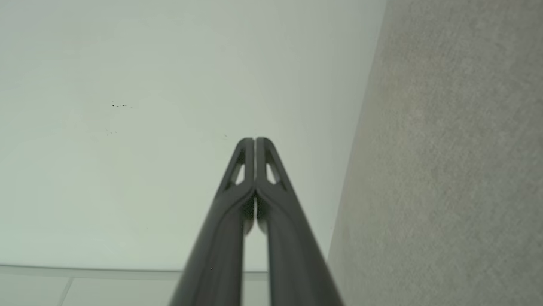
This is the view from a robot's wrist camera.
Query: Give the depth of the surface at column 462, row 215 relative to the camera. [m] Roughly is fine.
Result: It's roughly 0.20 m from the lens.
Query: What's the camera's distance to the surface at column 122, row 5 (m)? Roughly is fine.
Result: About 0.51 m from the camera.
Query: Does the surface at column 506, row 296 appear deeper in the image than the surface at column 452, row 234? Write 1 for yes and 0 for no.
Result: 0
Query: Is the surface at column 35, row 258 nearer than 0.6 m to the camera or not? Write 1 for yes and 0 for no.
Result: 0
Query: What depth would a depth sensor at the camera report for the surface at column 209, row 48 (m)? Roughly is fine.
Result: It's 0.58 m away.
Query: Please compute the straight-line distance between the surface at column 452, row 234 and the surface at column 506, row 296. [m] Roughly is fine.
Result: 0.05 m or so.
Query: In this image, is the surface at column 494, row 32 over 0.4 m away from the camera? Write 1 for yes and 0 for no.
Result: 0
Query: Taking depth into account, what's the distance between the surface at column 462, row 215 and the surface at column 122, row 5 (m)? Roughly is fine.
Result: 0.60 m
